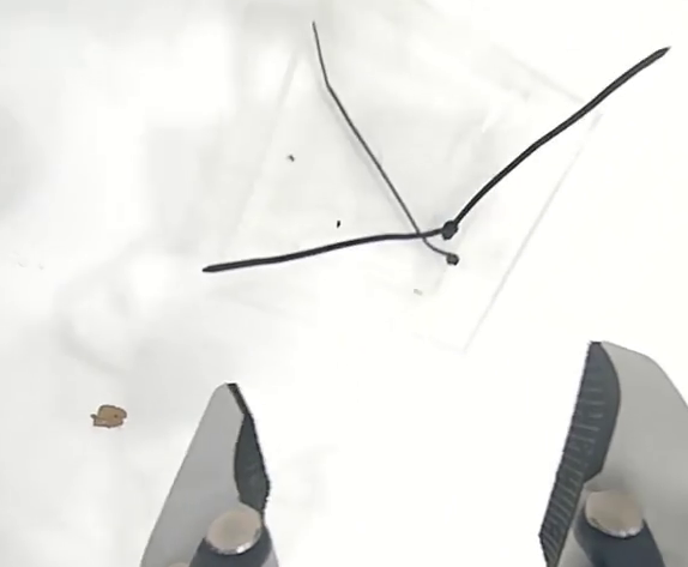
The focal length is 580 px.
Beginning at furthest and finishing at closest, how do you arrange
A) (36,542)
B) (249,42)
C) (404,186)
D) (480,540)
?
(480,540) > (36,542) > (404,186) > (249,42)

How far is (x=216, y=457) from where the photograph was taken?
100 millimetres

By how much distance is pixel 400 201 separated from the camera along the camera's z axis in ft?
0.753

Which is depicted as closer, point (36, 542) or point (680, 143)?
point (680, 143)

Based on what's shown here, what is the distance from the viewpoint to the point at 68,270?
22.4 cm

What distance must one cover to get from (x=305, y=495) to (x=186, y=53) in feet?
0.654

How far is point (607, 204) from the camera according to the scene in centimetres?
24.1

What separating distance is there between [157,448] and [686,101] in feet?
0.874

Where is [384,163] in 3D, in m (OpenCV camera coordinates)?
(0.013, -0.042, 0.223)

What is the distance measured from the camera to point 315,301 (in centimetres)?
24.3

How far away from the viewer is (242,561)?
7.9cm

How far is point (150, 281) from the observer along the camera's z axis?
0.755 ft

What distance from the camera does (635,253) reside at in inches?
9.96

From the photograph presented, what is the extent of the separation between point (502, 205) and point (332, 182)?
0.069 m

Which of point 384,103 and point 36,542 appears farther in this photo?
point 36,542

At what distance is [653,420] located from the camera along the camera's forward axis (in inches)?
3.37

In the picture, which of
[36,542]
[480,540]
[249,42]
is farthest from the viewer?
[480,540]

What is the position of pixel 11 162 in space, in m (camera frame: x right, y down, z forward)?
(-0.108, -0.037, 0.207)

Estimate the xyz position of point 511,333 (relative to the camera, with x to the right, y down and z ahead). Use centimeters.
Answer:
(7.4, 2.6, 26.2)

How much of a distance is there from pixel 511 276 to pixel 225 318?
0.120m

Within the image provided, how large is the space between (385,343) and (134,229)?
107mm

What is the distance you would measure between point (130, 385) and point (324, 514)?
116mm

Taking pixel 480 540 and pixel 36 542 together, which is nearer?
pixel 36 542
